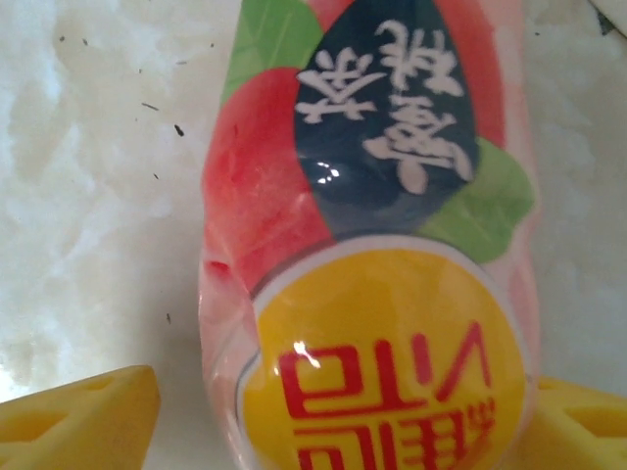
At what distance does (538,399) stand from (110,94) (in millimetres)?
134

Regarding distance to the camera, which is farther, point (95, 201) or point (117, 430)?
point (95, 201)

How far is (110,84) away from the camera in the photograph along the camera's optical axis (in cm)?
11.5

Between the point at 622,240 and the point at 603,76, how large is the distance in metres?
0.061

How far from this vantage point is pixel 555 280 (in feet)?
0.424

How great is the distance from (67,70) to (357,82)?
98 millimetres

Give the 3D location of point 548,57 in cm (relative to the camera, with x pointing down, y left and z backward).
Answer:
(-6.6, -8.5, -13.8)

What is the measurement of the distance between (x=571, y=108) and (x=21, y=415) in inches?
7.08

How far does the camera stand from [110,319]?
4.24 inches

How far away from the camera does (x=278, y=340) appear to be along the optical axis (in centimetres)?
5.6

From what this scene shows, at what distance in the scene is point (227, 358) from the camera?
63 millimetres

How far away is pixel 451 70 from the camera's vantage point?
64 mm

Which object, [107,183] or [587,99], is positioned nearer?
[107,183]

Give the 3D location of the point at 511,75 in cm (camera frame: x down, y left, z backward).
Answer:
(-5.7, -6.9, -13.4)

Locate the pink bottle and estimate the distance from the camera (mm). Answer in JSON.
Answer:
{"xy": [372, 195], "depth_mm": 57}

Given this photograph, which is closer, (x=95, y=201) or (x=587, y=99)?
(x=95, y=201)

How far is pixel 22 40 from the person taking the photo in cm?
11.2

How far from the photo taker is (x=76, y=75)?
11.4 cm
